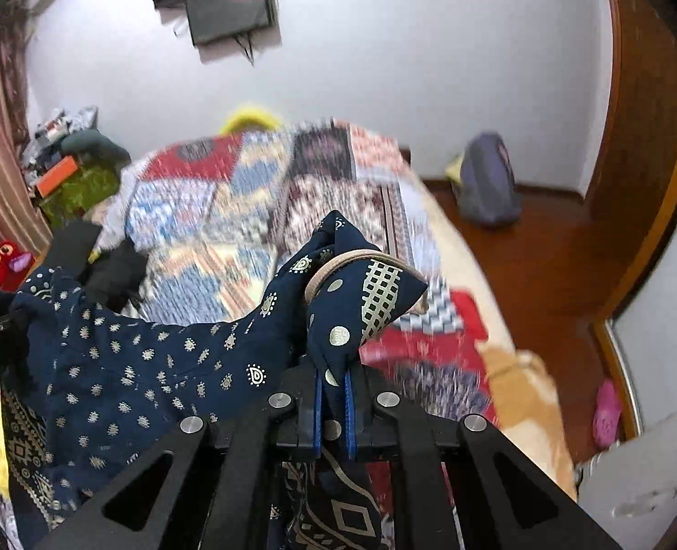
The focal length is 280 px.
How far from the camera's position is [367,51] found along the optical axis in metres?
0.97

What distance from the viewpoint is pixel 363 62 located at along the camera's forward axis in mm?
1007

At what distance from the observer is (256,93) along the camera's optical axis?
111.4cm

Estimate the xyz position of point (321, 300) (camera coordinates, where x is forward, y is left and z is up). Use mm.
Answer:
(113, 7, -10)

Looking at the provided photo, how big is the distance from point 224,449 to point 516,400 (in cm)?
28.8

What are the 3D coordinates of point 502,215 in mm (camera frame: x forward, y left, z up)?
(1139, -776, 277)

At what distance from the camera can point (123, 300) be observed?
0.34 m

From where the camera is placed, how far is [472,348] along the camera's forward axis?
284 millimetres

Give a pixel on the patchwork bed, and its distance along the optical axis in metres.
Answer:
(254,212), 0.483 metres

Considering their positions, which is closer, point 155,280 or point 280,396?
point 280,396

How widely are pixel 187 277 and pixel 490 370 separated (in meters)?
0.39

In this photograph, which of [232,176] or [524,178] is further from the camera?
[524,178]

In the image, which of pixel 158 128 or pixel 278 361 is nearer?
pixel 278 361

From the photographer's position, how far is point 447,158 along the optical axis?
1349 millimetres

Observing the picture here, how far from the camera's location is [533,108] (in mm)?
1048

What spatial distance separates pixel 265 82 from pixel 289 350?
4.508ft

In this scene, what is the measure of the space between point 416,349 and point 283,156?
0.52 m

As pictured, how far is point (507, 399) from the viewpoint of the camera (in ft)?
0.76
